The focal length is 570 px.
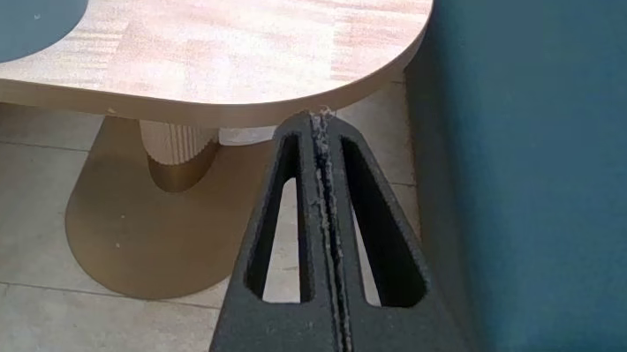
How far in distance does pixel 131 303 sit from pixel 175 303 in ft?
0.258

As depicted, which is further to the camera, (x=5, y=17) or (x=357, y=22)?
(x=357, y=22)

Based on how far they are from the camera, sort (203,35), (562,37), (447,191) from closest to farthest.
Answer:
(203,35), (447,191), (562,37)

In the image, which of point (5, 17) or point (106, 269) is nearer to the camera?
point (5, 17)

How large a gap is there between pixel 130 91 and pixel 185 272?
78.2 centimetres

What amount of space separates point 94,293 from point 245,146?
447 mm

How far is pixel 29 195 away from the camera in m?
1.104

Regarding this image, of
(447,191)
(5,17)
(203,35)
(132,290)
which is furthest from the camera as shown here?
(132,290)

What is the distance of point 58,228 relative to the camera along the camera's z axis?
1069 mm

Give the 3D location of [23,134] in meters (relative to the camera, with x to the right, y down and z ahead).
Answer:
(-0.641, -0.091, 1.196)

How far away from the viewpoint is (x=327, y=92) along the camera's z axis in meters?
0.334

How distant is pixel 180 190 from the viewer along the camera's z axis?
1161 millimetres

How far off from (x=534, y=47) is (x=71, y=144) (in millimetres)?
924

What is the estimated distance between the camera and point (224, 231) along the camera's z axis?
3.662ft

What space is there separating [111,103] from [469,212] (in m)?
0.513

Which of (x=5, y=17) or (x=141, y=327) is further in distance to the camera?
(x=141, y=327)

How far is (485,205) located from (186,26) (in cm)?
47.1

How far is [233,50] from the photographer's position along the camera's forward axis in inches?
13.68

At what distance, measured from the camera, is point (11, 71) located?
1.033 feet

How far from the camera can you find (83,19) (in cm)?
35.1

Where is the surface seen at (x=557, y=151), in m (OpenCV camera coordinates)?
(0.308, -0.032, 0.751)

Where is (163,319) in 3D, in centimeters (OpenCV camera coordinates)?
(-26.7, 25.4, 99.5)

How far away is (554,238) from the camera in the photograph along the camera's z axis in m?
0.666
